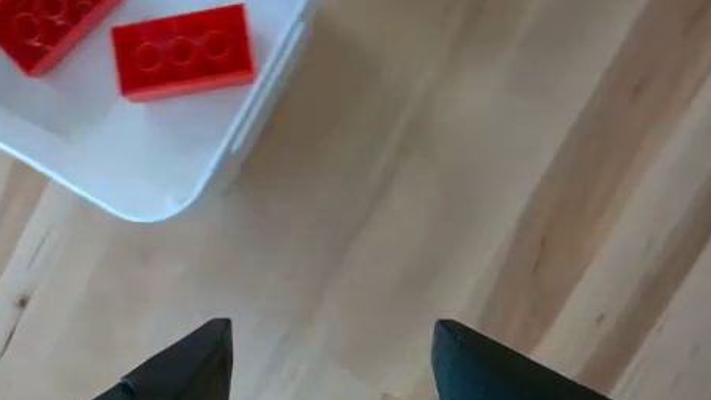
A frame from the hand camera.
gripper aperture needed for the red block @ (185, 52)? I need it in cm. 3.4 centimeters.
